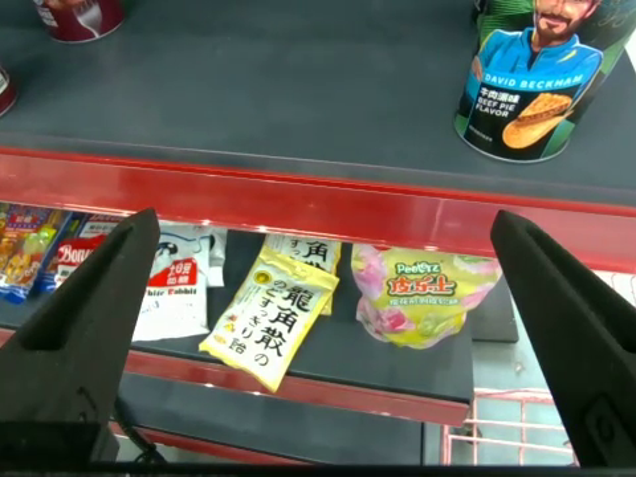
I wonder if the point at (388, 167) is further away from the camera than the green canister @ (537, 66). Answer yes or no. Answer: yes
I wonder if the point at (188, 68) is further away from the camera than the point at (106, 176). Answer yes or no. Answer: yes
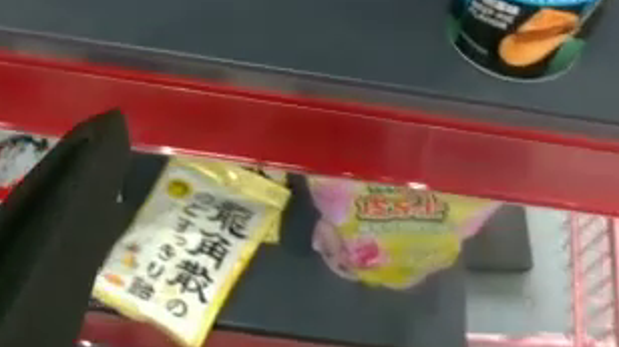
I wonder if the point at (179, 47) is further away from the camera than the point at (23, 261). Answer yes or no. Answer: yes
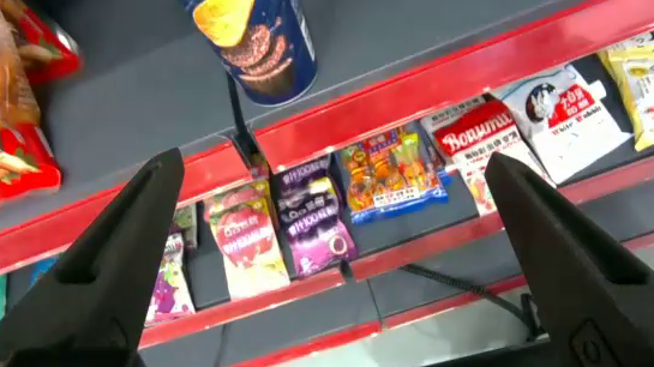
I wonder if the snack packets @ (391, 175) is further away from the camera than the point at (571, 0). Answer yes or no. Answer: yes
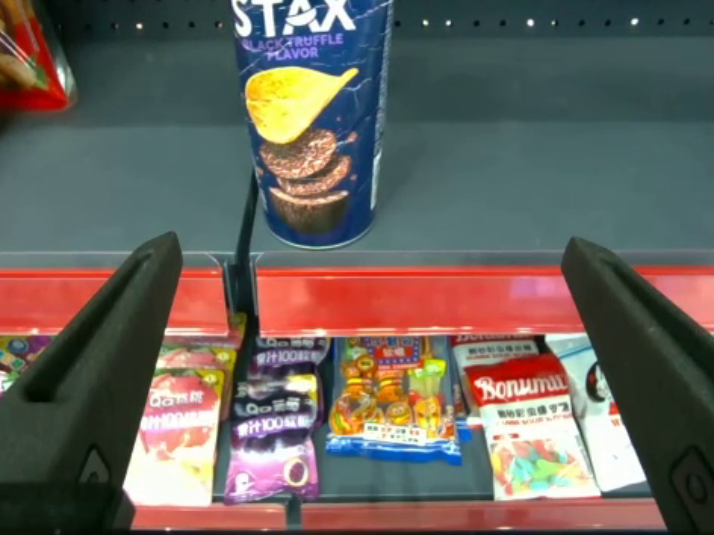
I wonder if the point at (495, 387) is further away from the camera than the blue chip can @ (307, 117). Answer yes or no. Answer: yes
